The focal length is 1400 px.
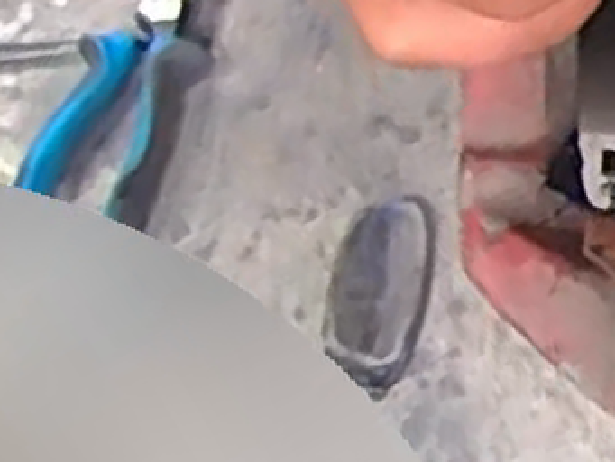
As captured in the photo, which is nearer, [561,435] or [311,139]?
[561,435]

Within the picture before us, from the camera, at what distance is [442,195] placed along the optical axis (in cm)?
61.3

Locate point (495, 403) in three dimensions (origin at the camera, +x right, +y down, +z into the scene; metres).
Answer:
(0.070, 0.065, 0.528)

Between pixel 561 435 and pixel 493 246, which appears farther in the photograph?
pixel 561 435

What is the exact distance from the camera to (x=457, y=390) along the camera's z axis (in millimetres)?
534

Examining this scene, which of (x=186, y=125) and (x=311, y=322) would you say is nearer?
(x=311, y=322)

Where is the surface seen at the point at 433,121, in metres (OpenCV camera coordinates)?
(0.057, -0.049, 0.634)

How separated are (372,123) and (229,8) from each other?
112 millimetres

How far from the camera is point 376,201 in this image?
0.605m

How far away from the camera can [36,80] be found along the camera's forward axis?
2.272ft

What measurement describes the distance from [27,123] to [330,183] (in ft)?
0.504

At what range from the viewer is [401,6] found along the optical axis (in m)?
0.170

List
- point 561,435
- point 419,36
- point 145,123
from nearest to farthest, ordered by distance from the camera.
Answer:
point 419,36 → point 561,435 → point 145,123

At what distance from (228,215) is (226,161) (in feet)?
0.106

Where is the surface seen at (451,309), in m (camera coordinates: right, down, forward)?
(0.058, 0.032, 0.564)

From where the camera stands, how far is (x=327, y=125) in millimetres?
645

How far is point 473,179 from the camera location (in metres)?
0.189

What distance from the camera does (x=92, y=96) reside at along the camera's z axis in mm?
655

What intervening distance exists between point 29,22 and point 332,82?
0.534ft

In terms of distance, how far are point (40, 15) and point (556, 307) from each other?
1.919ft

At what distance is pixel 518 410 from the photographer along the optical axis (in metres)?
0.525

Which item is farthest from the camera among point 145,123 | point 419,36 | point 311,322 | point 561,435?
point 145,123

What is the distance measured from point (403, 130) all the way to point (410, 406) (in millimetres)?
149
